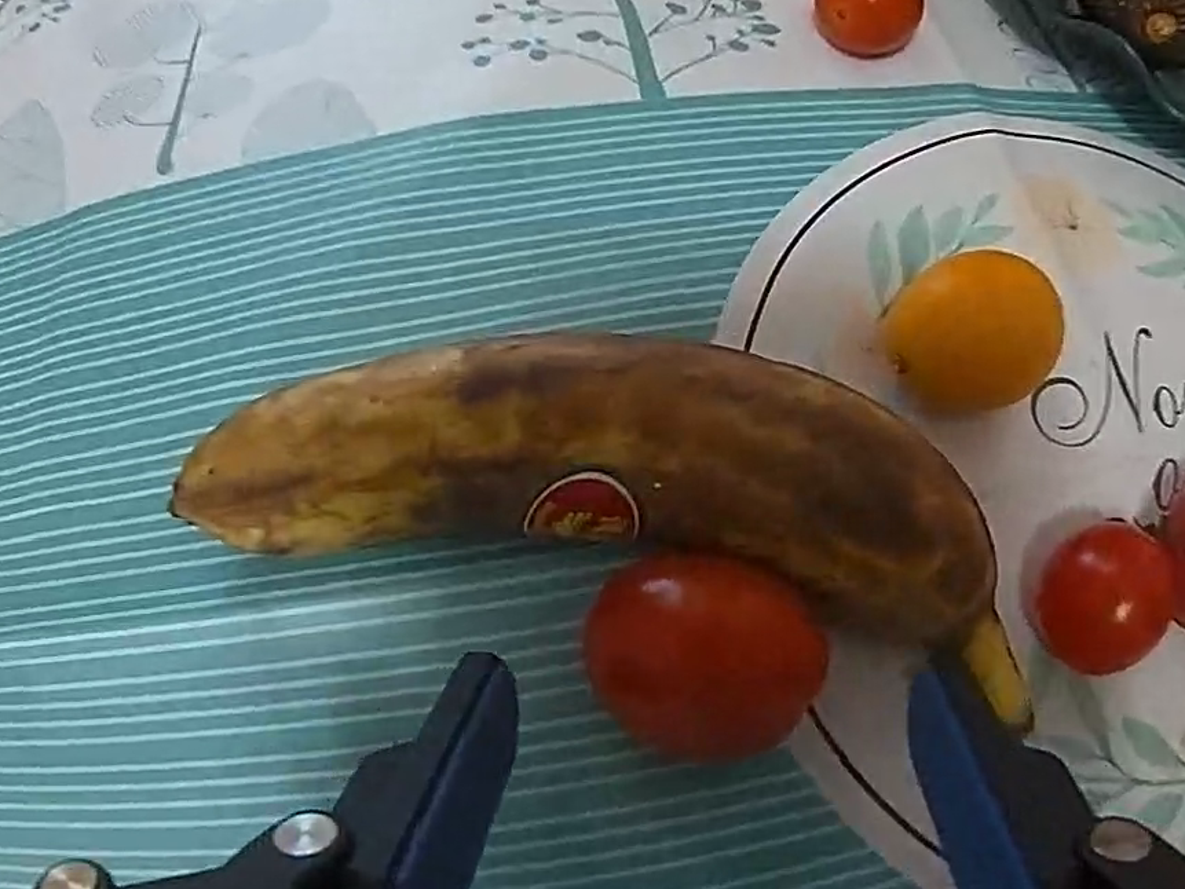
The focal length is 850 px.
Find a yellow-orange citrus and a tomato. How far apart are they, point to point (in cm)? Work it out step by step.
Yellow-orange citrus: at (972, 329), depth ≈ 14.7 cm
Tomato: at (703, 657), depth ≈ 12.0 cm
Gap across the image ≈ 7.2 cm
Depth gap = 14.7 − 12.0 = 2.7 cm
Distance = √(gap across the image² + depth gap²) = √(7.2² + 2.7²) = 7.7 cm
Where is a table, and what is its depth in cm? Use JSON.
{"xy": [19, 244], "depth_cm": 16.4}
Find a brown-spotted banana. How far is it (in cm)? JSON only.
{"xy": [598, 450], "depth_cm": 12.5}
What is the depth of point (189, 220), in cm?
17.0
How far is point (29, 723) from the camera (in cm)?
12.4
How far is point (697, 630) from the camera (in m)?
0.121
